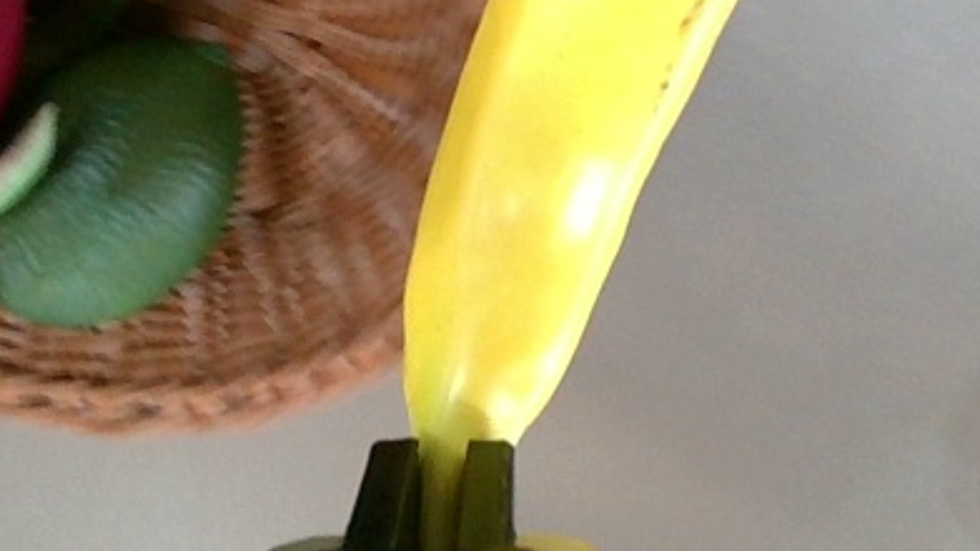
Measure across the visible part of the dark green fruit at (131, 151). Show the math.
Physical size ~ 8.0 cm
Endpoints: (49, 324), (185, 41)
Size in the image = sqrt((185 - 49)**2 + (324 - 41)**2) = 314 px
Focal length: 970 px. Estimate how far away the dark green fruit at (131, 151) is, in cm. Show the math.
Depth = focal length * physical size / size in the image = 970 * 8.0 / 314 = 24.7 cm
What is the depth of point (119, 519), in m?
0.373
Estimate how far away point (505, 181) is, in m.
0.144
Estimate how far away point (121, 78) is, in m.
0.247
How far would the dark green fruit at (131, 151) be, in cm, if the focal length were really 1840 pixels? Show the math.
Depth = focal length * physical size / size in the image = 1840 * 8.0 / 314 = 46.9 cm
